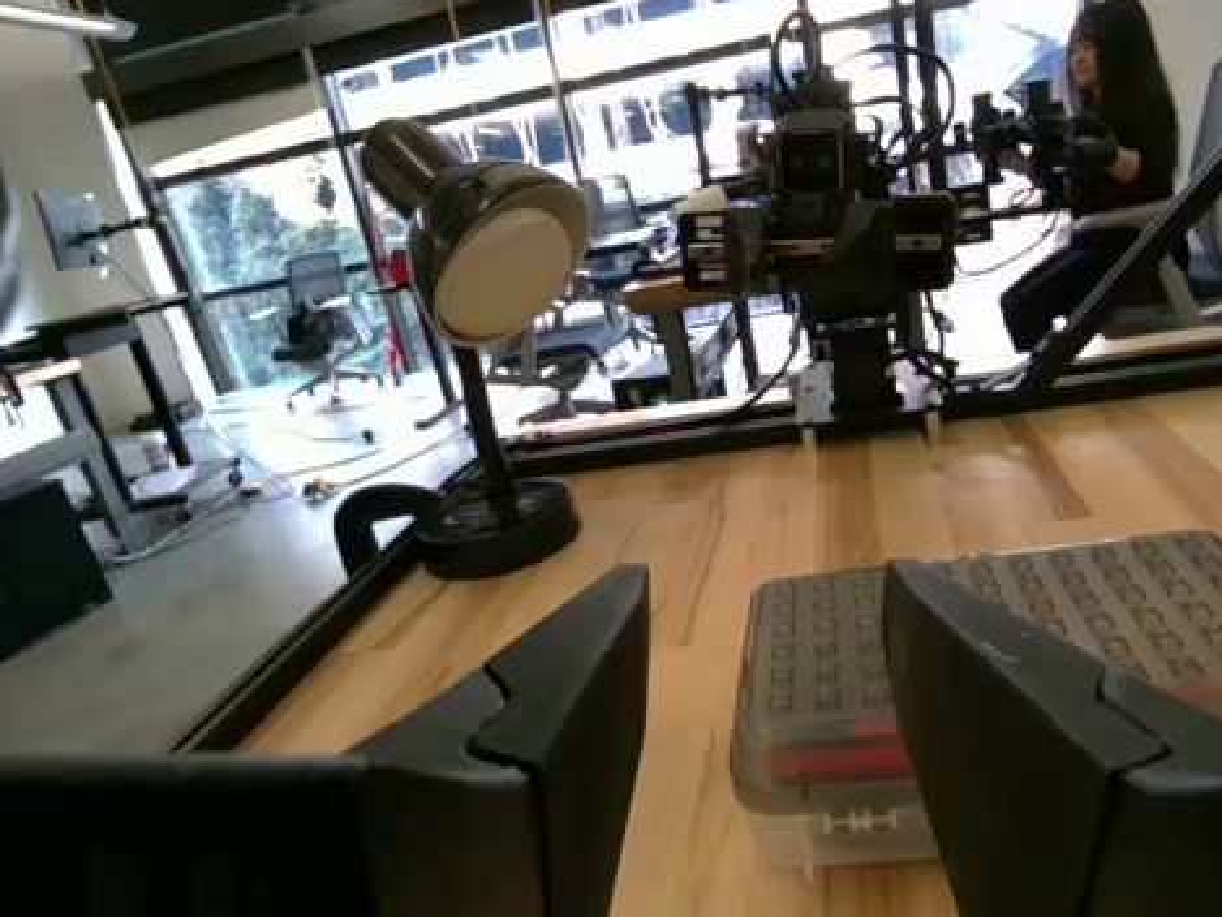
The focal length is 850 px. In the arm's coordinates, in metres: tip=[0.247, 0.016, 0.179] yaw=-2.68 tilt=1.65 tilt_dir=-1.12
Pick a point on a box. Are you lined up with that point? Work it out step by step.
Box: pixel (1184, 626)
Where the gripper would land if lowered vertically: below the picture
Gap right in the picture ≈ 0.145 m
Gap up in the picture ≈ 0.169 m
Picture right, in the arm's axes = (cos(yaw), sin(yaw)) = (cos(-2.68), sin(-2.68)) = (-0.895, -0.445)
Picture up, in the arm's axes = (-sin(yaw), cos(yaw)) = (0.445, -0.895)
Move = gap right * picture right + gap up * picture up = 0.145 * (-0.895, -0.445) + 0.169 * (0.445, -0.895) = (-0.055, -0.216) m
Target = tip + move = (0.247, 0.016) + (-0.055, -0.216) = (0.192, -0.200) m
Length of the move = sqrt((-0.055)^2 + (-0.216)^2) = 0.223 m
Lined up (within 0.02 m)? 0.223 >= 0.02, so no
